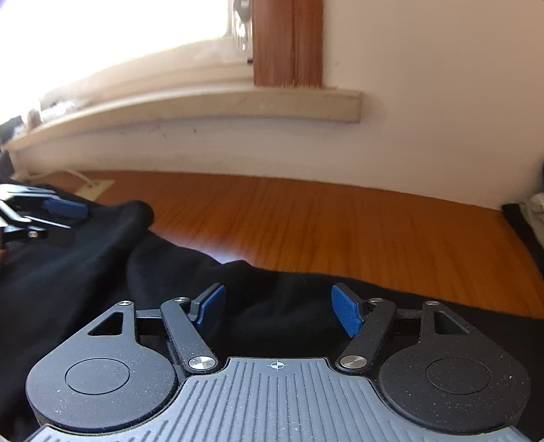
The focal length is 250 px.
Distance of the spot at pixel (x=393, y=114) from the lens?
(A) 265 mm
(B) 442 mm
A
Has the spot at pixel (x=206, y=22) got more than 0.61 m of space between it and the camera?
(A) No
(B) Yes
A
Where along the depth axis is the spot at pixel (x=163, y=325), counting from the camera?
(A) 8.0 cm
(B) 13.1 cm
A
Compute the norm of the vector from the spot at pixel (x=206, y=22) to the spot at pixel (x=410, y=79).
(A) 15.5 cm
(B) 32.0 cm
B
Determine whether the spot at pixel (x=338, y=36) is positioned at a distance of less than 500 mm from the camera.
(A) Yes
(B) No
A
